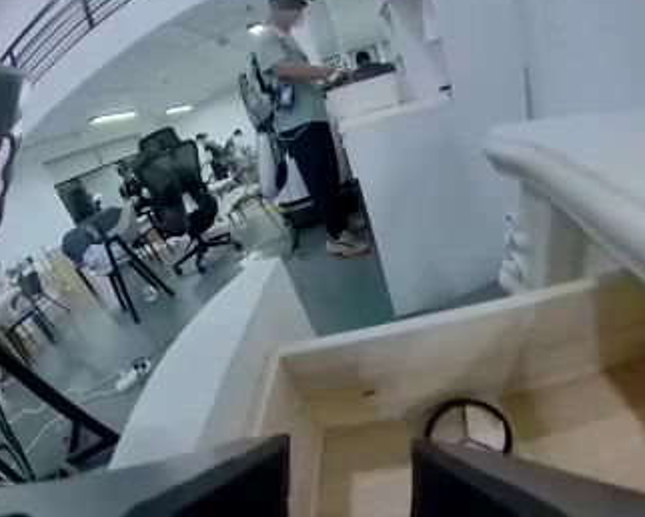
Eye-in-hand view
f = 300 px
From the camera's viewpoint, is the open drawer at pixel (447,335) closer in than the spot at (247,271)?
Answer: Yes
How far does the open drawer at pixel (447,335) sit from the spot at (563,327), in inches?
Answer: 2.7 in
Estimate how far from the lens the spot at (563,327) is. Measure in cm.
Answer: 13.5 cm
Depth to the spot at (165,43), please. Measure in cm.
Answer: 316.4 cm
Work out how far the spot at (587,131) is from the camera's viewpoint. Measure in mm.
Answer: 165 mm
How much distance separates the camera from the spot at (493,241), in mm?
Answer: 1035 mm
